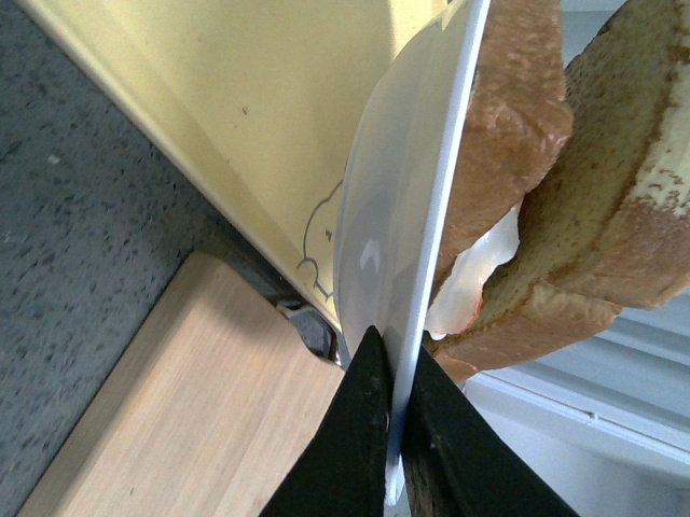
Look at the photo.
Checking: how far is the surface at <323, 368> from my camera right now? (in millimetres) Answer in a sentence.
Looking through the camera, the surface at <323, 368> is about 275 millimetres away.

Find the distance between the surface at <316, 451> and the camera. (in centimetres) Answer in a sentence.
The range from the camera to the surface at <316, 451> is 6.4 centimetres.

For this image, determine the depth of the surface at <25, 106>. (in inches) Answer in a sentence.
In camera coordinates, the surface at <25, 106> has a depth of 4.1 inches.

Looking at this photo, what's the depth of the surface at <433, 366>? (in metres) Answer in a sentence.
The depth of the surface at <433, 366> is 0.082 metres.

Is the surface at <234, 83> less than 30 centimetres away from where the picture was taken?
yes

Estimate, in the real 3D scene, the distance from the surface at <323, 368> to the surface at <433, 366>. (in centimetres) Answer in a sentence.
A straight line from the surface at <323, 368> to the surface at <433, 366> would be 20.1 centimetres long.

